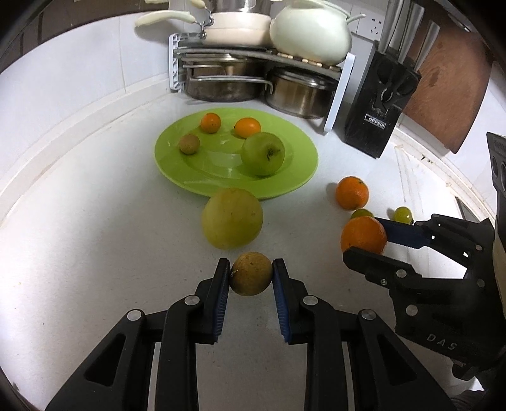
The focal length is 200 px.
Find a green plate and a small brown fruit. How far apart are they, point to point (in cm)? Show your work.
Green plate: at (177, 164), depth ≈ 21.2 cm
Small brown fruit: at (250, 273), depth ≈ 10.8 cm
Difference in the image plane ≈ 12.6 cm
Depth difference = 21.2 - 10.8 = 10.4 cm
Distance = √(difference in the image plane² + depth difference²) = √(12.6² + 10.4²) = 16.3 cm
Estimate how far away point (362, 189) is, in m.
0.20
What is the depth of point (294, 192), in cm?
22.6
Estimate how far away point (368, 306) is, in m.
0.15
